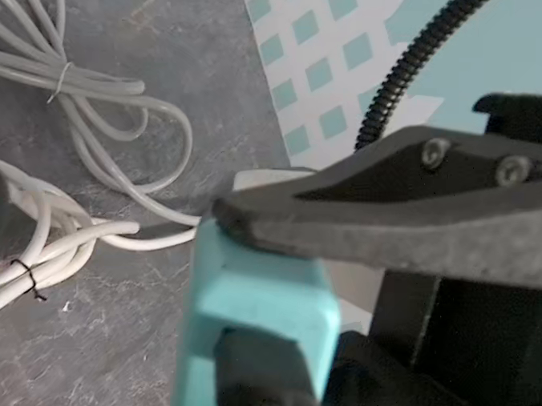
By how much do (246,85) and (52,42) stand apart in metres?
0.296

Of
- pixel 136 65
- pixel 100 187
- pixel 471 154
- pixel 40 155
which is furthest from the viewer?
pixel 136 65

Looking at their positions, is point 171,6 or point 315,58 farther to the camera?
point 315,58

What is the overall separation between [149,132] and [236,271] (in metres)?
0.376

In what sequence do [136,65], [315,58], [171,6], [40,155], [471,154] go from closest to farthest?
1. [471,154]
2. [40,155]
3. [136,65]
4. [171,6]
5. [315,58]

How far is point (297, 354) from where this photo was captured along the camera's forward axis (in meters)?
0.089

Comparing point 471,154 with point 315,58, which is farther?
point 315,58

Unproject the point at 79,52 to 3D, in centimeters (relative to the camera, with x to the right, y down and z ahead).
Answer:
(-14.9, -11.0, 40.8)

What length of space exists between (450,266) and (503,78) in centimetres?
57.0

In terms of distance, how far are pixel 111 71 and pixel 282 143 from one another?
272 mm

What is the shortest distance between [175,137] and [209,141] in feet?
0.190

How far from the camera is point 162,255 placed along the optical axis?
0.413 metres

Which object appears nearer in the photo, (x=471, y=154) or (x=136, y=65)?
(x=471, y=154)

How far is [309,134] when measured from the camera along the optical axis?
73.1 centimetres

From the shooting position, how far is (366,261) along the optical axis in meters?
0.105

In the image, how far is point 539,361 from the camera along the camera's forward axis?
0.456 ft

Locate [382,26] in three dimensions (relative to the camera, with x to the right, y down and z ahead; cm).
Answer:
(11.3, -18.4, 69.3)

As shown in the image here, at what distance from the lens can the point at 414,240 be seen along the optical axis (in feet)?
0.346

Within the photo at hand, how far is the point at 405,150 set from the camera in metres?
0.146

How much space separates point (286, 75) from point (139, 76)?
31.5cm

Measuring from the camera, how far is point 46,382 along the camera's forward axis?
283 mm

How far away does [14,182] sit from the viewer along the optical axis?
0.279 meters

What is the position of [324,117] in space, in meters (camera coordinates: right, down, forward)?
(0.056, -0.096, 0.722)
